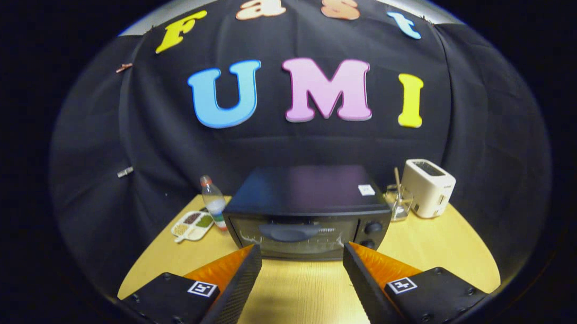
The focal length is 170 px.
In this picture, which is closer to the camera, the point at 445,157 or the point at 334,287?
the point at 334,287

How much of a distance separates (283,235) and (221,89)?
705mm

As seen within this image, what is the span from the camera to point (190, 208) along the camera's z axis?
647mm

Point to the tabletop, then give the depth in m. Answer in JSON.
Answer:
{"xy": [298, 297], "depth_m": 0.250}

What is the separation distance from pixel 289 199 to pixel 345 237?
6.21 inches

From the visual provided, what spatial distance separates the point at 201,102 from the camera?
0.680 meters

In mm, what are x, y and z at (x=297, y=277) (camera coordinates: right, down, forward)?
(14, 311, 312)

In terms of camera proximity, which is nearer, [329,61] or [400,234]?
[400,234]

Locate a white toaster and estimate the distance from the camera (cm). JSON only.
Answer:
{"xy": [428, 187], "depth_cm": 42.6}

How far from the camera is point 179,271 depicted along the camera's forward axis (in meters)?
0.302

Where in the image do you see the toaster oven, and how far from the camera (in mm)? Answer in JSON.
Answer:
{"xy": [306, 212], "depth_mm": 312}

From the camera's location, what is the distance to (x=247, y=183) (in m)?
0.459

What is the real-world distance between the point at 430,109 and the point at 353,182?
0.724 meters

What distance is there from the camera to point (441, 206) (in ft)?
1.318

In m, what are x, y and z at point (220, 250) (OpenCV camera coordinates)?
(-0.213, 0.297, 0.416)

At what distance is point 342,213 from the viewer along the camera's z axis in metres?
0.299

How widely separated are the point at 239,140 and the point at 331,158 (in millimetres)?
440

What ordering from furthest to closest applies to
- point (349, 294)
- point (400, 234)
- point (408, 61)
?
point (408, 61)
point (400, 234)
point (349, 294)

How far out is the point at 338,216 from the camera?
29.8cm

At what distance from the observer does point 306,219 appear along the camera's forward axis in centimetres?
31.1
